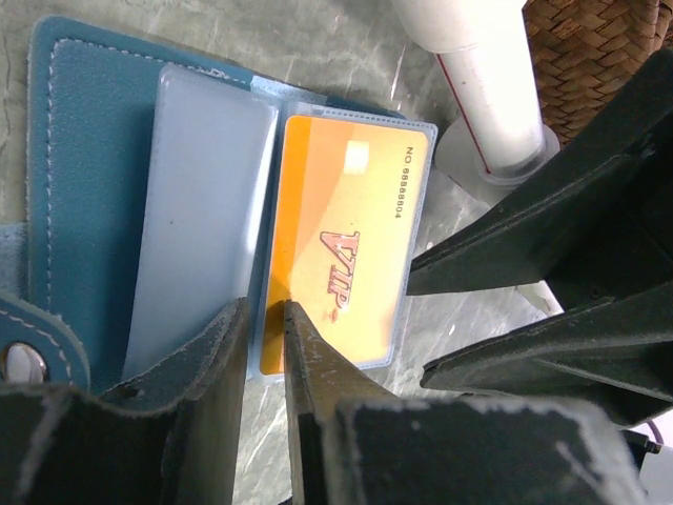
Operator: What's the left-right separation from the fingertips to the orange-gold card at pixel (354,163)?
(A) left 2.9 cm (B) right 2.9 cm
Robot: (B)
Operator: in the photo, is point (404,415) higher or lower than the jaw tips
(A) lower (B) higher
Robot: (A)
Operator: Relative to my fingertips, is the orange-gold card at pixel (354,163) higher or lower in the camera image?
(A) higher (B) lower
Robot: (A)
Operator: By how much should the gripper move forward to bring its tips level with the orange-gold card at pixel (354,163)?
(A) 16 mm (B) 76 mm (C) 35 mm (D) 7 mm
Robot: (C)
